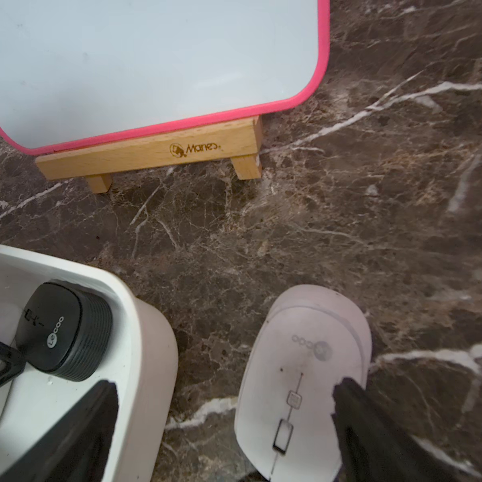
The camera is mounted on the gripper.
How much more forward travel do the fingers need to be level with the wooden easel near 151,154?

0.138 m

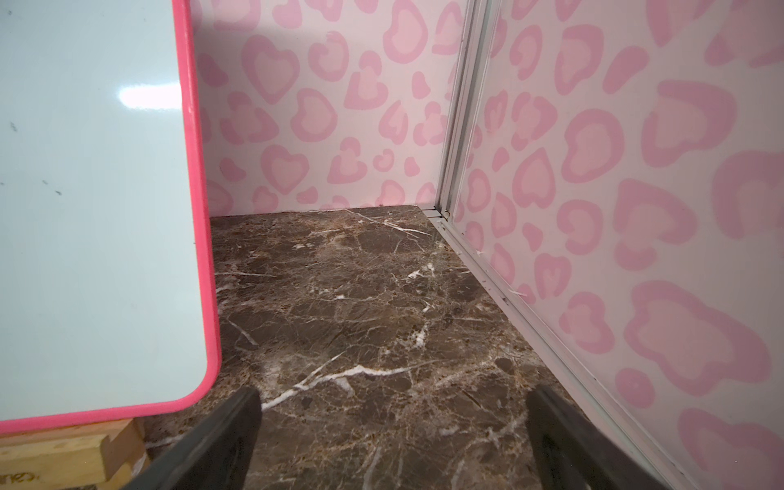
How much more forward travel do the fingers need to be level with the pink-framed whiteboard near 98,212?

0.060 m

